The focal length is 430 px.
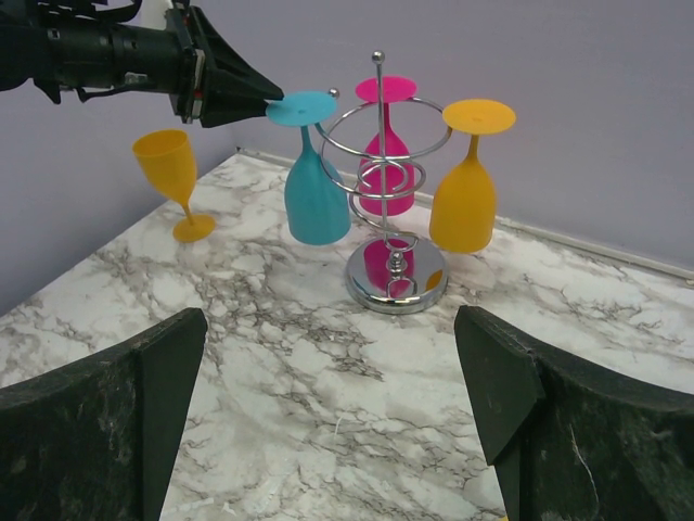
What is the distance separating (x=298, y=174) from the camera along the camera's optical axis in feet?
1.623

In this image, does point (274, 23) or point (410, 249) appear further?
point (274, 23)

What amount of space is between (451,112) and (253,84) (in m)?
0.210

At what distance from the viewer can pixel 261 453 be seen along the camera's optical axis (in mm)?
455

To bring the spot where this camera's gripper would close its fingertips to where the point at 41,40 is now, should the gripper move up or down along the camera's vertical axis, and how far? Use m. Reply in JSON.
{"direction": "up", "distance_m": 0.188}

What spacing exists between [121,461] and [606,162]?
2.114 ft

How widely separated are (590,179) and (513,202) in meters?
0.119

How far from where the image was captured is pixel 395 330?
0.556 meters

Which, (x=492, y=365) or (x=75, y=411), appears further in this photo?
(x=492, y=365)

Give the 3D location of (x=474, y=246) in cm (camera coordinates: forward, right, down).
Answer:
(53.3, 15.6, -1.9)

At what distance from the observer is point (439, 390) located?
49.0 cm

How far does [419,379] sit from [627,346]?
0.255 meters

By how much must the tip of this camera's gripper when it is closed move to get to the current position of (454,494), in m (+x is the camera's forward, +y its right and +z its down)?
(0.261, 0.109, 0.206)

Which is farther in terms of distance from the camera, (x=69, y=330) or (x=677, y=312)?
(x=69, y=330)

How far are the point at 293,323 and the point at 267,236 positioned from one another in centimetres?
19.7

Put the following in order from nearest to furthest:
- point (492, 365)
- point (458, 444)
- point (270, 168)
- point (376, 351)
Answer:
1. point (492, 365)
2. point (458, 444)
3. point (376, 351)
4. point (270, 168)

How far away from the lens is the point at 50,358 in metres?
0.568

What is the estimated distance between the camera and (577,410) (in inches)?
2.91

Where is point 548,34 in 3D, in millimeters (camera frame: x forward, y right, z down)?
(513, 242, -277)

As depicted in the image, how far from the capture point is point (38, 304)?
64.5cm

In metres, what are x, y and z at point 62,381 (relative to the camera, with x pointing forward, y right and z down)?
(0.083, -0.057, 0.023)

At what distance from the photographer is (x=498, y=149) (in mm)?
642

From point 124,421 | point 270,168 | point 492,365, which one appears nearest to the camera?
point 124,421

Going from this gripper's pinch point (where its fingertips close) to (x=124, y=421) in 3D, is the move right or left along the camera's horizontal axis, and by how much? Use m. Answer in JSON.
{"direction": "left", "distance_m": 0.043}

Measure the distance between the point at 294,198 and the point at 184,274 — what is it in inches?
10.40

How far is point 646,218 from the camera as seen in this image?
1.921 feet

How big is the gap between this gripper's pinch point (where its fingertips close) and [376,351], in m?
0.399
